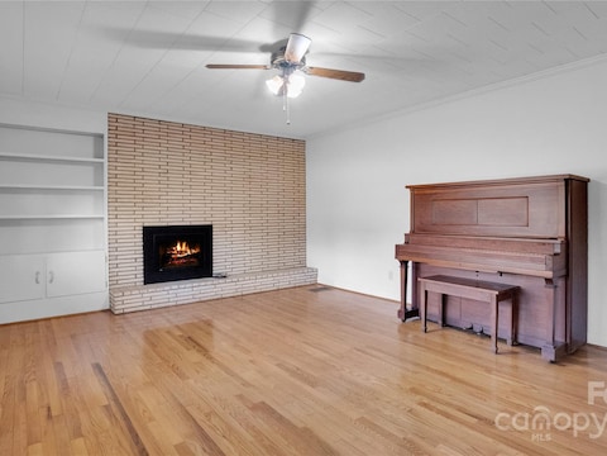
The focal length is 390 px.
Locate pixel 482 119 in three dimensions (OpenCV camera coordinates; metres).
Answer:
(1.93, -1.16, 4.17)

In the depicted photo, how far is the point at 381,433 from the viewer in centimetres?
211

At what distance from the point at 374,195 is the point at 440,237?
1712 mm

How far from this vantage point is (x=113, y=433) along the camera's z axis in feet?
7.08

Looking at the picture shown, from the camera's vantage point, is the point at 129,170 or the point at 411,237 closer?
the point at 411,237

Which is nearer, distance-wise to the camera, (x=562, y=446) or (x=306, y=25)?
(x=562, y=446)

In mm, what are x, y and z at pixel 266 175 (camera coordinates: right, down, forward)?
(-597, -849, 6366)

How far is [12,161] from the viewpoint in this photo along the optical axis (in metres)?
4.58

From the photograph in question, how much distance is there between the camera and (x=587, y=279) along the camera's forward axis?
3.41 metres

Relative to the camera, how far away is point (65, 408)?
8.05ft

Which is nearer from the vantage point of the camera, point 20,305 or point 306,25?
point 306,25

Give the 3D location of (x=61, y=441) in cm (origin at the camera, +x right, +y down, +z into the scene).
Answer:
(-127, 112, 210)

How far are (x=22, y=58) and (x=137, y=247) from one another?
2.50 metres

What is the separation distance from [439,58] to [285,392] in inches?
115

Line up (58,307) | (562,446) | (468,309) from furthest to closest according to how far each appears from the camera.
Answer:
1. (58,307)
2. (468,309)
3. (562,446)

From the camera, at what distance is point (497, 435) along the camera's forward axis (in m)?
2.07

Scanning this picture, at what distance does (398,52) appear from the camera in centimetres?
320

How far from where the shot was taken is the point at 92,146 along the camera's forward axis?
16.7 ft

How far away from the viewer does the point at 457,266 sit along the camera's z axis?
3658 mm

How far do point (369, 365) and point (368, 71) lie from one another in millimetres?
2592

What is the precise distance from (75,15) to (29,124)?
96.5 inches

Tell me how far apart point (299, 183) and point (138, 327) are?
3.56 m

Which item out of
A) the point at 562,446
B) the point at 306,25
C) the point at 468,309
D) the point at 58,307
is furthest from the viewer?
the point at 58,307
